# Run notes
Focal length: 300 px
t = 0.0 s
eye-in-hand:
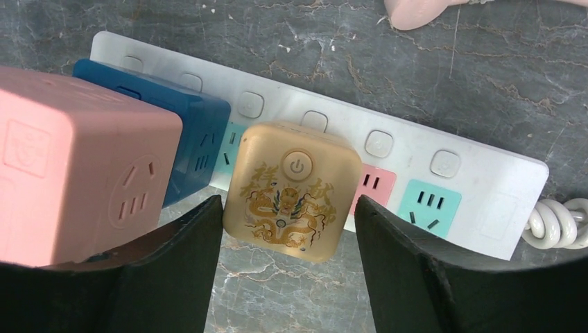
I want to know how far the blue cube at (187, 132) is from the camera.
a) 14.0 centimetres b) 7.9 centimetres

a)

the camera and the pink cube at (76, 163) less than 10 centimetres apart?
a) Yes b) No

a)

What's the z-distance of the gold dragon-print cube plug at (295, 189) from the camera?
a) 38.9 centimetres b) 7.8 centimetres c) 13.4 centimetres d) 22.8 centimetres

c)

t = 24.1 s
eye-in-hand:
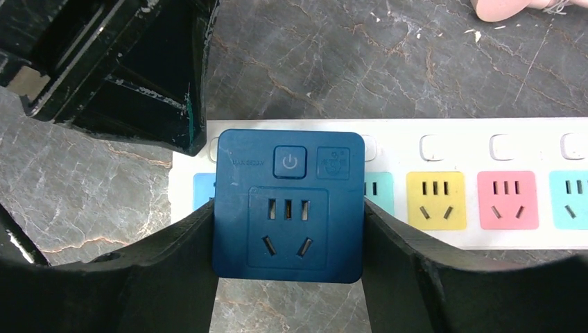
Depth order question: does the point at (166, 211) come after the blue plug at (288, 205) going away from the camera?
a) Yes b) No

a)

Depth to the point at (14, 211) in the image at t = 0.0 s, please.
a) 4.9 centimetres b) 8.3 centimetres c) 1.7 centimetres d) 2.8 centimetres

b)

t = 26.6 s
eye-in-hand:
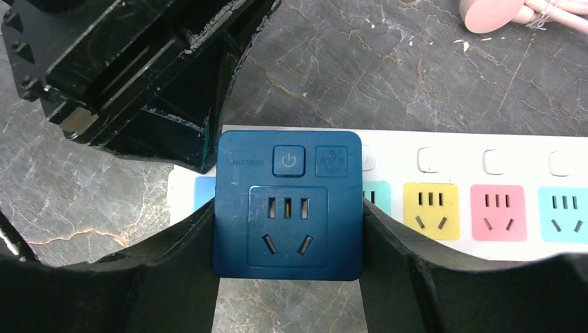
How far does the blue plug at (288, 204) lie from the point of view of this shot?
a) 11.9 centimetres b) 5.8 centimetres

a)

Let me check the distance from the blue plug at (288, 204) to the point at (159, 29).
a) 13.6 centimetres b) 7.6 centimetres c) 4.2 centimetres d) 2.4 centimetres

b)

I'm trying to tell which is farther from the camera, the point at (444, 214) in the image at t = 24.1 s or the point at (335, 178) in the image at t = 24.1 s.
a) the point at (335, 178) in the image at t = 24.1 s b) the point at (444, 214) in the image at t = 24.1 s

b)

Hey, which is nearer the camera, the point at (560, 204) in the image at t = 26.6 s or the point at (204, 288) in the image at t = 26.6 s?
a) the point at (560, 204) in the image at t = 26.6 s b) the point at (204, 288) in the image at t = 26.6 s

b)

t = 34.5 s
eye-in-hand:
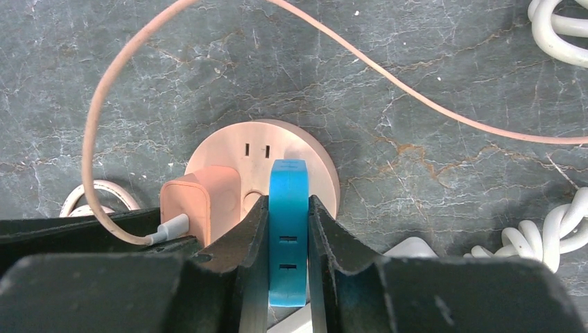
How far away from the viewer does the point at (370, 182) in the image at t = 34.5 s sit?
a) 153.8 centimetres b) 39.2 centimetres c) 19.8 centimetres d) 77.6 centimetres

c)

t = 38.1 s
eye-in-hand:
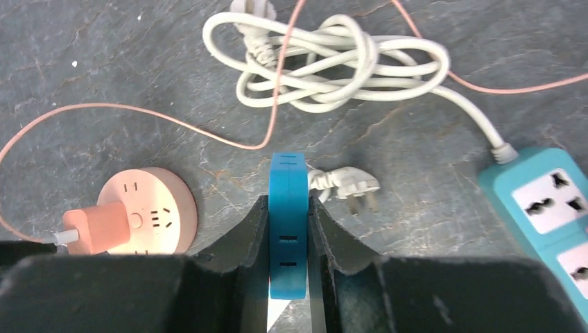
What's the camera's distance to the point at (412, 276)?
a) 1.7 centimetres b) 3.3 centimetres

b)

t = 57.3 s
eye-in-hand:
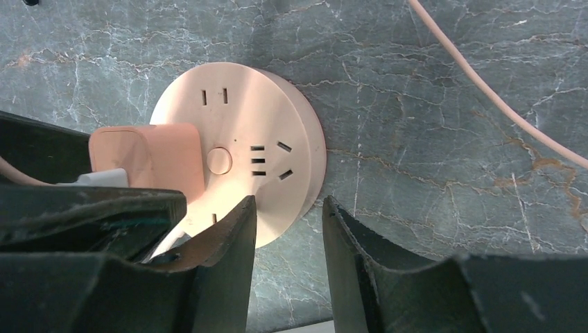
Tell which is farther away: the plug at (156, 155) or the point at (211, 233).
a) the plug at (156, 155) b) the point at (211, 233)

a)

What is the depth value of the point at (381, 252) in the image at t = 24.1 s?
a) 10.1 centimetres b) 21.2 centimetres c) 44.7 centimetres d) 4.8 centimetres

a)

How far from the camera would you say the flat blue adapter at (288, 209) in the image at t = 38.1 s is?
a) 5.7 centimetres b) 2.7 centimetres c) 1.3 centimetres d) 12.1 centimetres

d)

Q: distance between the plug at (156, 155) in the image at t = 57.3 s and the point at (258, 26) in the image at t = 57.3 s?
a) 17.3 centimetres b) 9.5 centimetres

b)

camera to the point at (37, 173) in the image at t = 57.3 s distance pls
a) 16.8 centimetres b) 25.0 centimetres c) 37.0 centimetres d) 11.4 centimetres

d)

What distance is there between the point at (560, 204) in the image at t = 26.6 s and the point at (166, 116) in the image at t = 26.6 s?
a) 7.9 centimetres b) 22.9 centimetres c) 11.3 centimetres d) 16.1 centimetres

b)

